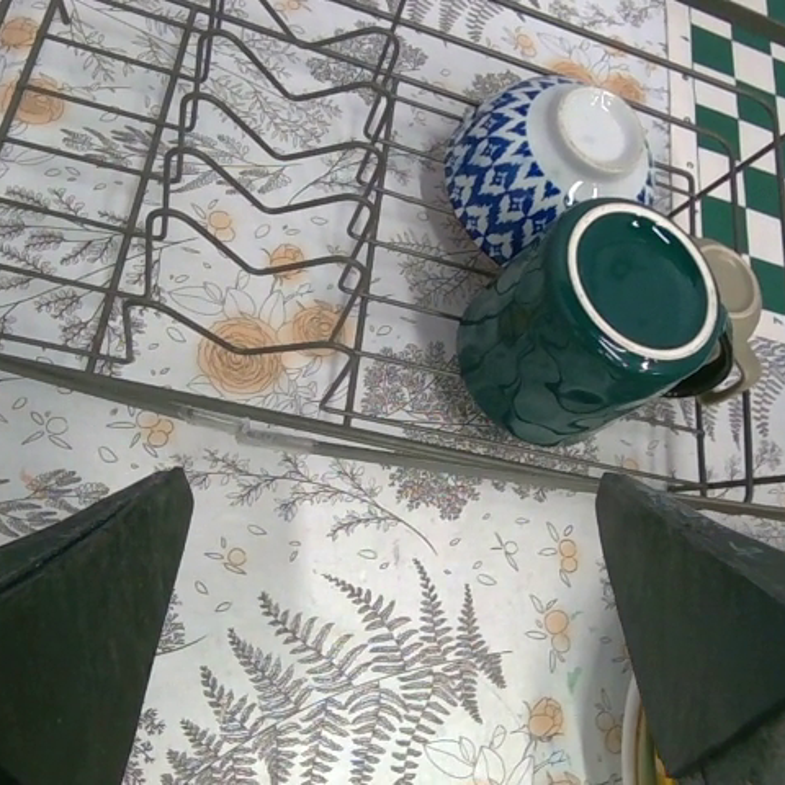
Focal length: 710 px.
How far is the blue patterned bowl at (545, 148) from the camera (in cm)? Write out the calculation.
Real span ≈ 10.0 cm
Opposite edges: (450, 198), (639, 121)
Span in the image = √((639 − 450)² + (198 − 121)²) = 204 px
Depth = focal length × real span / span in the image = 710 × 10.0 / 204 = 34.8 cm
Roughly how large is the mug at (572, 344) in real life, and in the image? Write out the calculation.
Real span ≈ 11.5 cm
Opposite edges: (491, 418), (690, 238)
Span in the image = √((690 − 491)² + (418 − 238)²) = 268 px
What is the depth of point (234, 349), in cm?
33.2
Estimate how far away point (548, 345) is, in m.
0.277
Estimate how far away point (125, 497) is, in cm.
12.3
